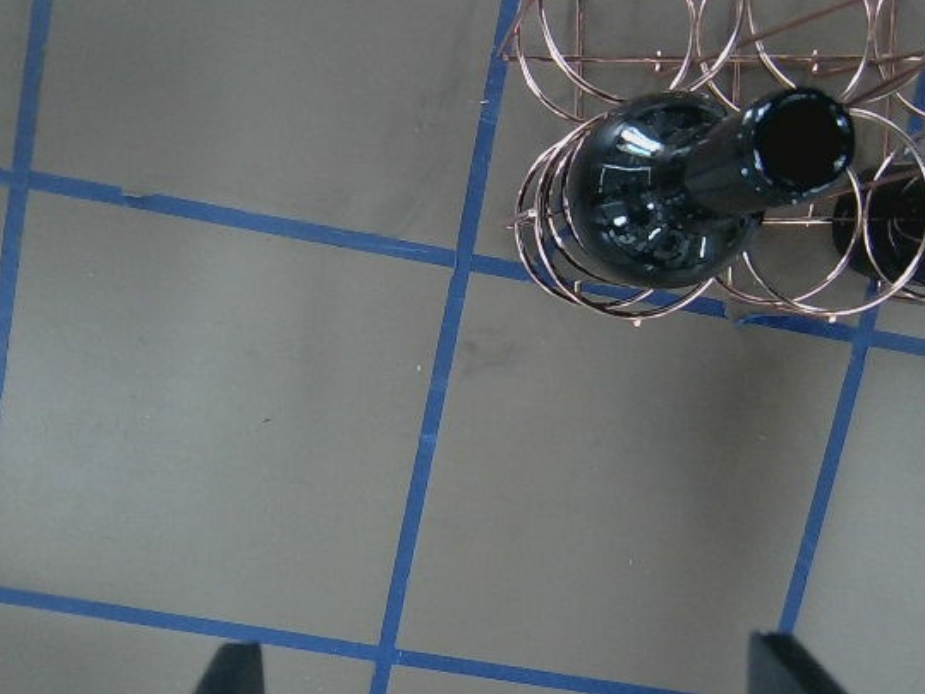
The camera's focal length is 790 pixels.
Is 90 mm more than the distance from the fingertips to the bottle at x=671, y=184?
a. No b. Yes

a.

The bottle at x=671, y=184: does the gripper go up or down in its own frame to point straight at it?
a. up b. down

a.

